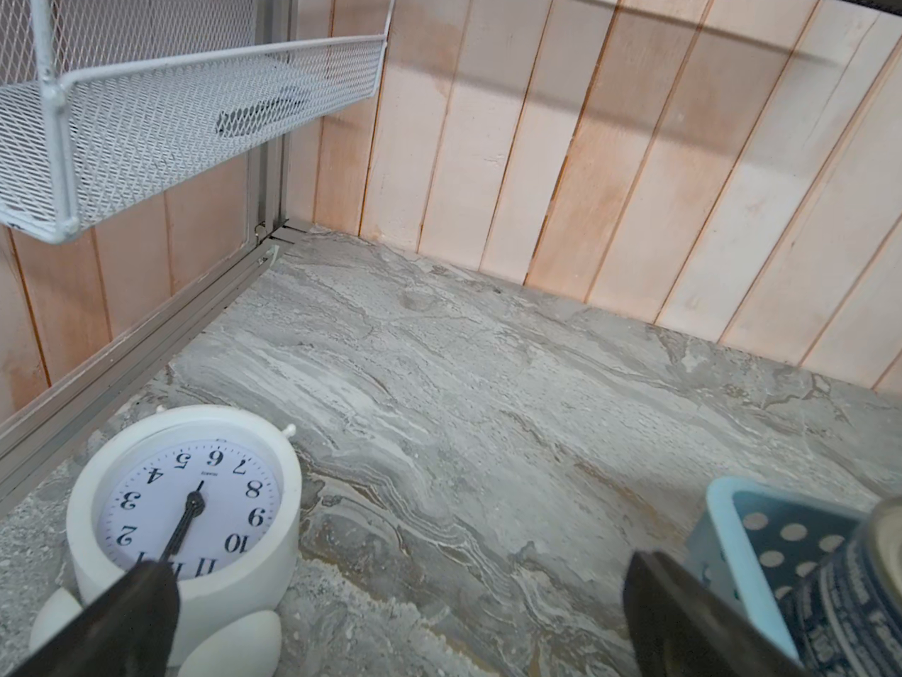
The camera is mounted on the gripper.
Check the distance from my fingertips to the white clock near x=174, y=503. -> 13.8 cm
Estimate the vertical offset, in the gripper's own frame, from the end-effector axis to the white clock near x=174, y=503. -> 6.9 cm down
